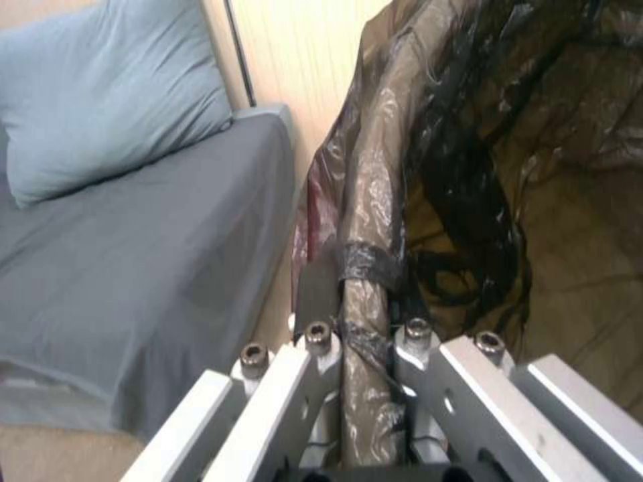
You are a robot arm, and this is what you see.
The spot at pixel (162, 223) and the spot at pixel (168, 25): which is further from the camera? The spot at pixel (168, 25).
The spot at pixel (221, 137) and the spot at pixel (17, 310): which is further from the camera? The spot at pixel (221, 137).
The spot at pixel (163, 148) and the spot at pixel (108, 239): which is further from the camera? The spot at pixel (163, 148).
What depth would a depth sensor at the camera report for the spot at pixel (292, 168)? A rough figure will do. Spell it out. One hundred eleven centimetres.
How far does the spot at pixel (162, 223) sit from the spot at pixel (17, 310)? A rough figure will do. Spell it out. Twenty-six centimetres.
